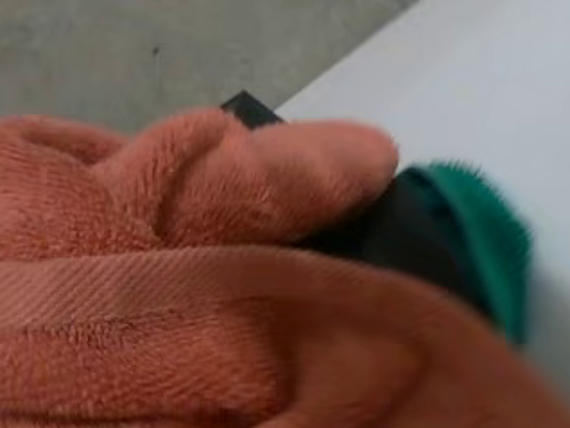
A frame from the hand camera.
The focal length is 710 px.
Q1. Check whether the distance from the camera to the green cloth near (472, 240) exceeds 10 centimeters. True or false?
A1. true

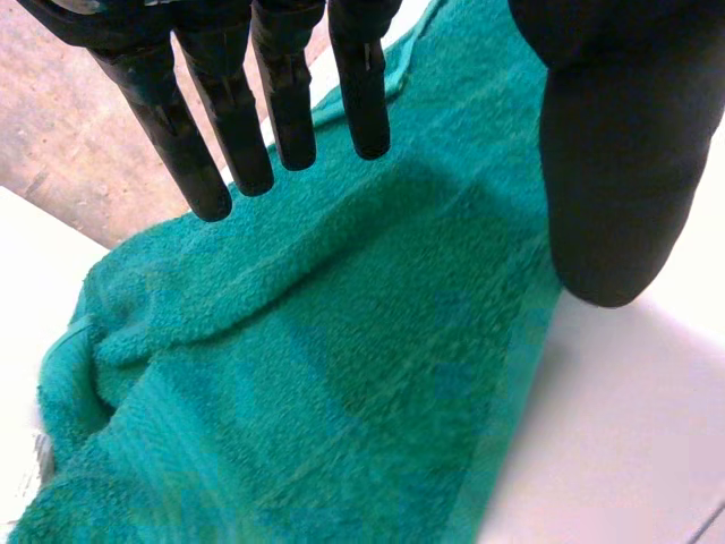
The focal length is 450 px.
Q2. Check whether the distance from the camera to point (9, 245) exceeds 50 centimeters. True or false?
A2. false

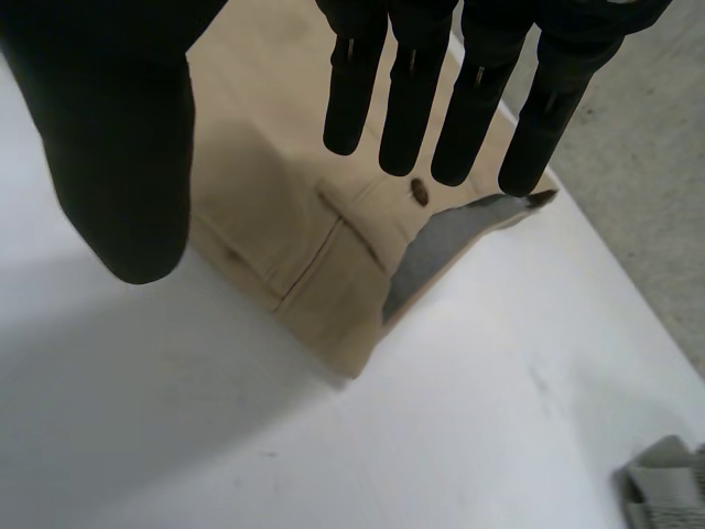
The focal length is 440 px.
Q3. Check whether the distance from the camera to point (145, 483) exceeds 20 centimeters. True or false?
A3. false

